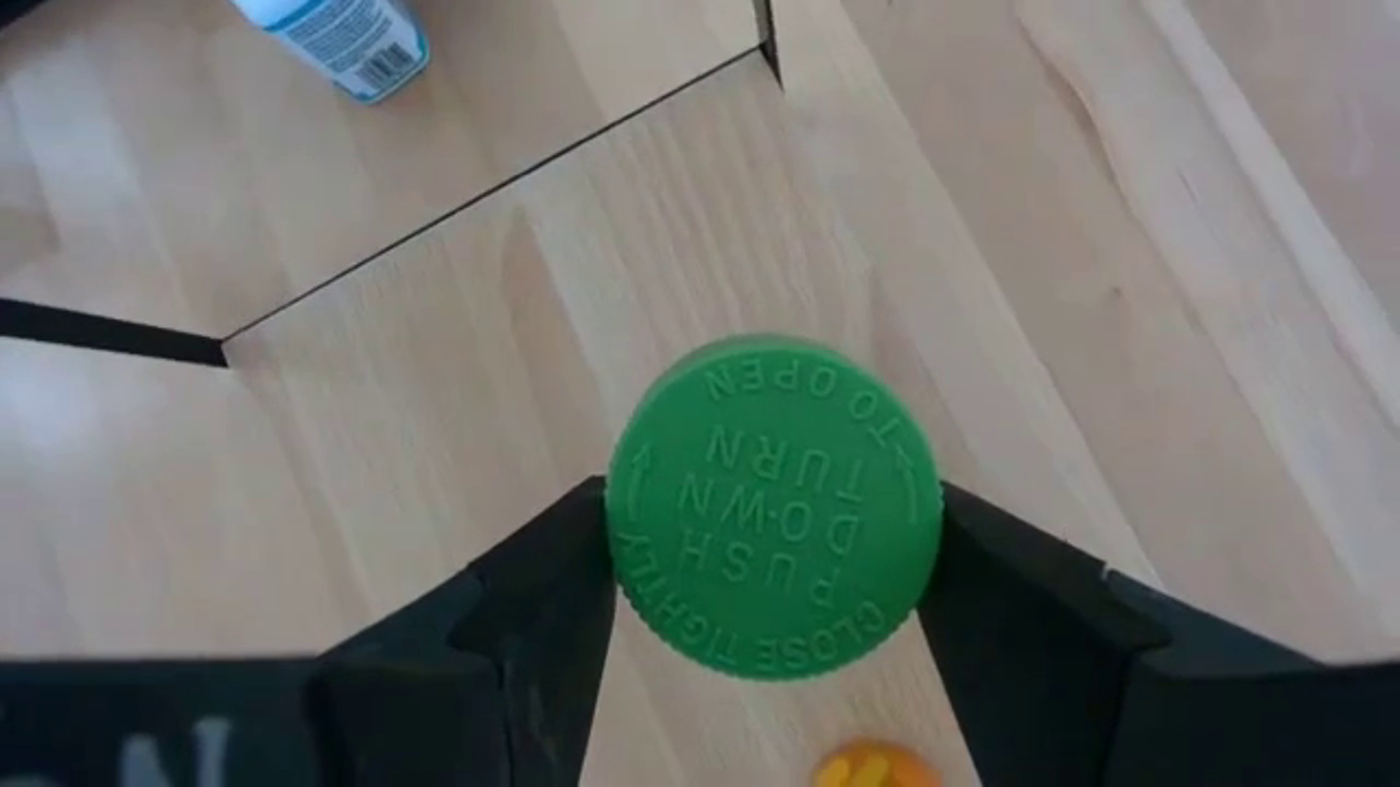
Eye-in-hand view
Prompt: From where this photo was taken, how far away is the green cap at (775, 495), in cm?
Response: around 9.3 cm

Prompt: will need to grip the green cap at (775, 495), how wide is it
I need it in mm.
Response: around 44 mm

